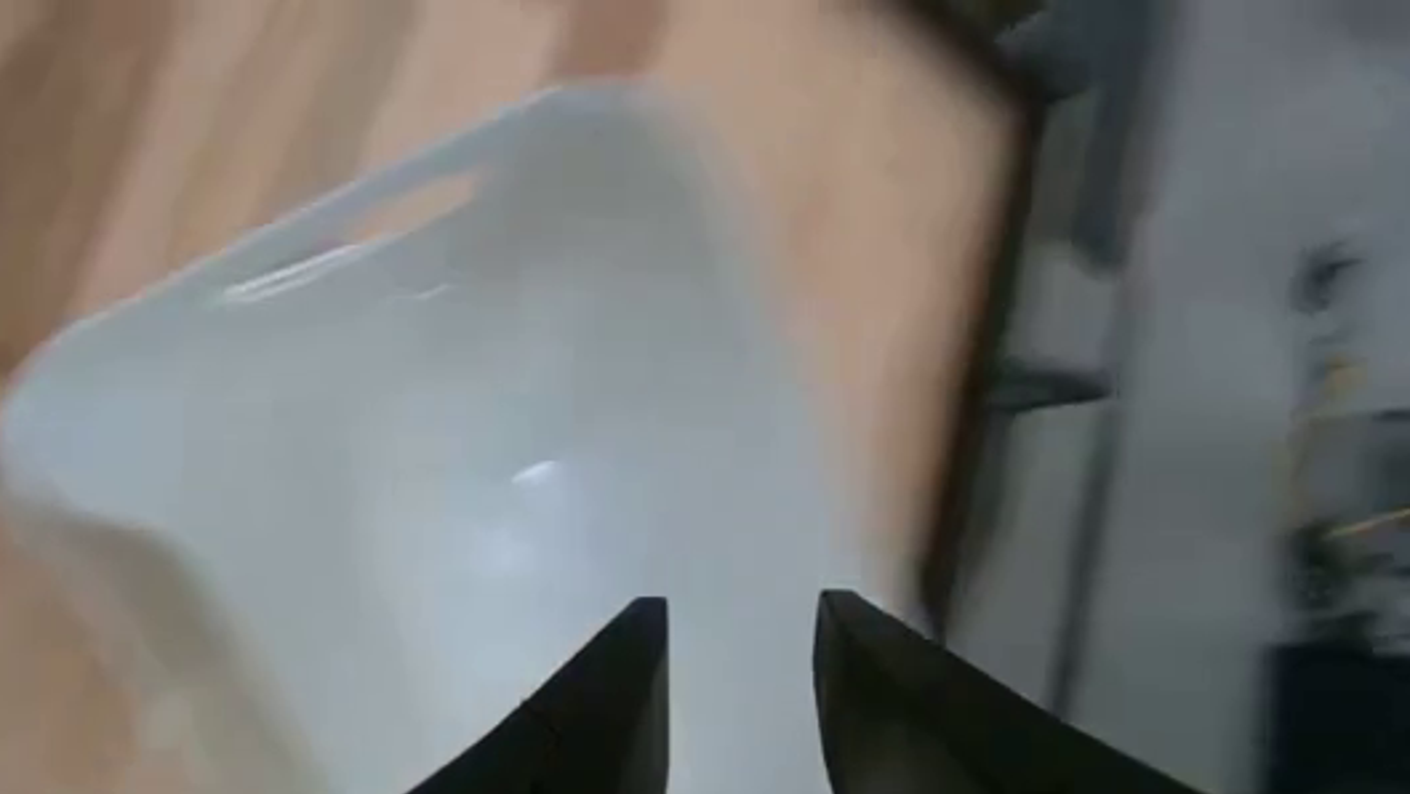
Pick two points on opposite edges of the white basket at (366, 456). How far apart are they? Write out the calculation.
Actual size: about 24.2 cm
Edges: (196, 761), (819, 470)
Apparent size = sqrt((819 - 196)^2 + (761 - 470)^2) = 688 px
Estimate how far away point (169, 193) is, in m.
0.238
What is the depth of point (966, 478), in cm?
39.7
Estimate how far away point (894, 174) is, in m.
0.388
